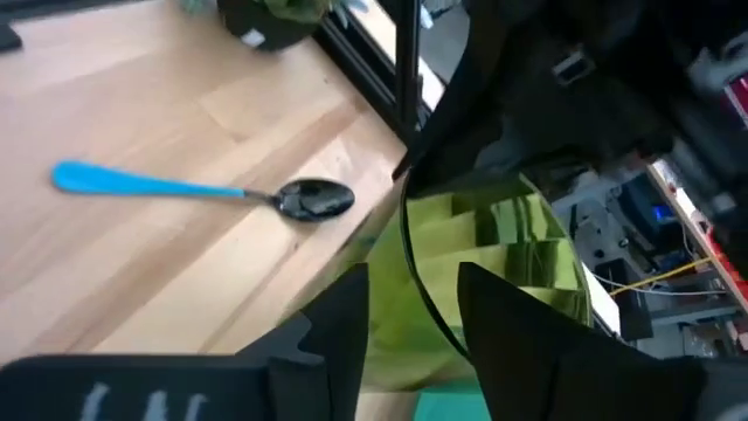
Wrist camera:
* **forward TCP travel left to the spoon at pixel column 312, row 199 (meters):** 0.19
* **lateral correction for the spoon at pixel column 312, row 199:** left
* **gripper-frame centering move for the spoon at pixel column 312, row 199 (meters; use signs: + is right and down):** -0.06, 0.04
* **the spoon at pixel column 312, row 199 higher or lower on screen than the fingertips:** higher
